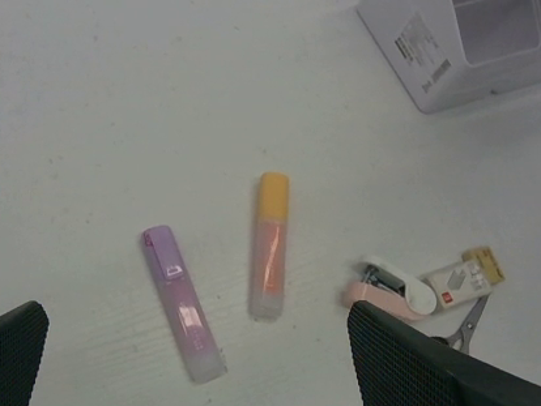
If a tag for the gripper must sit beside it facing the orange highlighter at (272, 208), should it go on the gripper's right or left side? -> Right
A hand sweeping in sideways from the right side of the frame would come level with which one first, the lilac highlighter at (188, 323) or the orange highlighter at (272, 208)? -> The orange highlighter
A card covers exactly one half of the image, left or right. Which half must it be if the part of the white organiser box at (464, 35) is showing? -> Left
